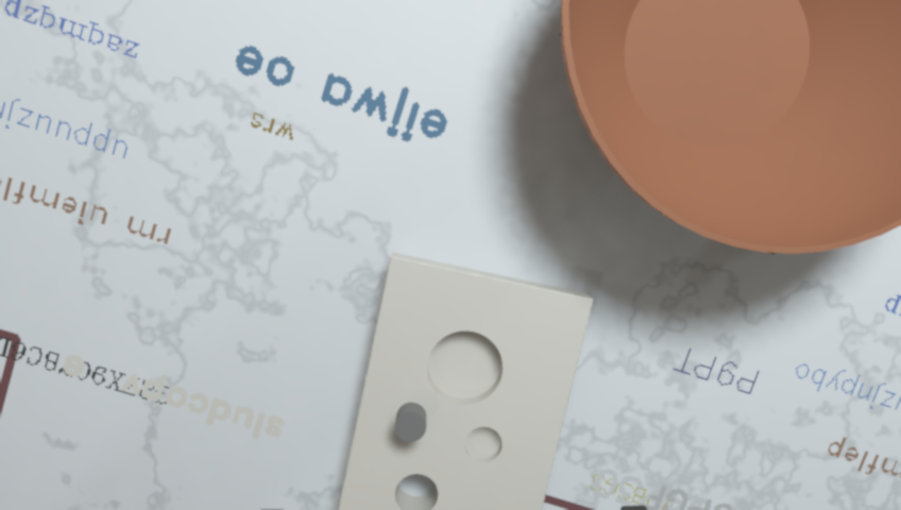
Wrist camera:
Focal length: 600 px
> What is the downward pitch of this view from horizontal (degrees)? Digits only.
83
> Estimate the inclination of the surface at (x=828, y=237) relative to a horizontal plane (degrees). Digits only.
80
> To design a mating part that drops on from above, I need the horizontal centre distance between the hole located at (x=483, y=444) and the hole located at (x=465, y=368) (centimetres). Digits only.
3.2
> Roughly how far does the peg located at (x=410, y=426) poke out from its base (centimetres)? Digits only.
1.0
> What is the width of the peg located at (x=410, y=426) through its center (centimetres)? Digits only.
1.2
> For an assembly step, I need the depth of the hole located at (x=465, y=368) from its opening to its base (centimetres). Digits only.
0.7
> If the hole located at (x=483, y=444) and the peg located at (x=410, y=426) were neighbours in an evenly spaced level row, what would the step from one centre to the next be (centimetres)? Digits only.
3.1
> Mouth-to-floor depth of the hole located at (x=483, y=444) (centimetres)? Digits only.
0.4
